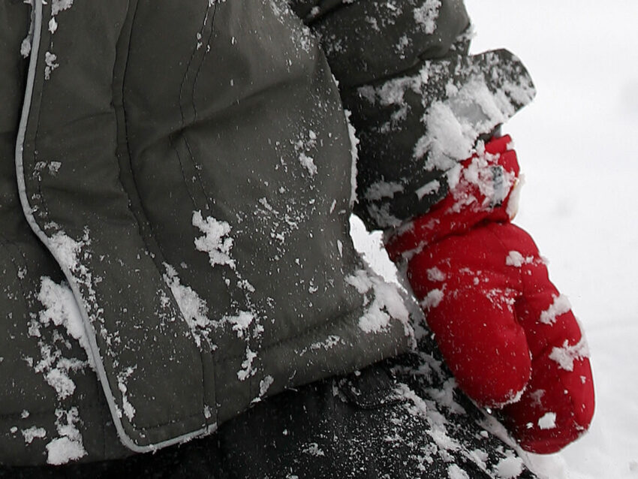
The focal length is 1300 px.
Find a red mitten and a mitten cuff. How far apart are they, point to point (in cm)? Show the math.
Red mitten: pixel (498, 305), depth ≈ 76.9 cm
Mitten cuff: pixel (465, 200), depth ≈ 77.4 cm
Gap in the image plane ≈ 6.5 cm
Depth gap = 77.4 - 76.9 = 0.5 cm
Straight-line distance = √(gap in the image plane² + depth gap²) = √(6.5² + 0.5²) = 6.5 cm
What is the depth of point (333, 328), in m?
0.71
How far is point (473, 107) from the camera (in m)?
0.78
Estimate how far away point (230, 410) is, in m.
0.68
